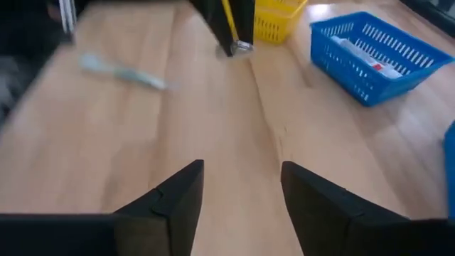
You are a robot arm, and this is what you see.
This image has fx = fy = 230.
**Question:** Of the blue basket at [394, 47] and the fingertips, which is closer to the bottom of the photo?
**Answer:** the fingertips

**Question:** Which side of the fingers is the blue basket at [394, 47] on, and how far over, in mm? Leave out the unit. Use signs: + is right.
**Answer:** 240

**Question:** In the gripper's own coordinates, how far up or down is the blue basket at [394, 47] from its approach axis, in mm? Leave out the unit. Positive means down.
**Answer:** -51

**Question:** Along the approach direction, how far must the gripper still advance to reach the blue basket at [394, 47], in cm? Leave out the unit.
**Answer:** 26.7

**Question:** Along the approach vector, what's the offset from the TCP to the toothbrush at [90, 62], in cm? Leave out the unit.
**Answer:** 28.6

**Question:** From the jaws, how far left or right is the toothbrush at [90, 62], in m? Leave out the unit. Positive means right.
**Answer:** -0.228

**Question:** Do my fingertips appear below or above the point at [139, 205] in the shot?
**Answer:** above

